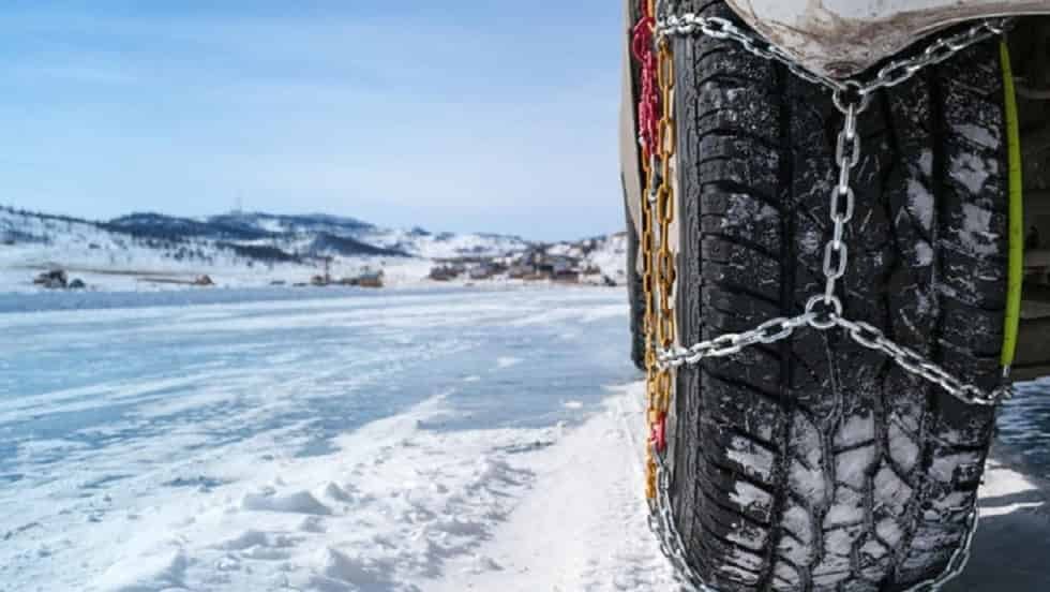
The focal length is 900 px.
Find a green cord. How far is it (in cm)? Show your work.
Location: (1013, 213)
Edge pixels: (1003, 43), (1013, 361)
Apparent size = √((1013 − 1003)² + (361 − 43)²) = 318 px
Physical size ≈ 23.2 cm
Distance from the camera = focal length × physical size ÷ apparent size = 900 × 23.2 ÷ 318 = 65.7 cm
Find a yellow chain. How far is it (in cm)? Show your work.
Location: (658, 265)
Edge pixels: (651, 497), (664, 40)
Apparent size = √((664 − 651)² + (497 − 40)²) = 457 px
Physical size ≈ 39.9 cm
Distance from the camera = focal length × physical size ÷ apparent size = 900 × 39.9 ÷ 457 = 78.6 cm
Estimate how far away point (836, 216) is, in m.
0.640
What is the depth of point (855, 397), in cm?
65.8
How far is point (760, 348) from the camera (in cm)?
66.1
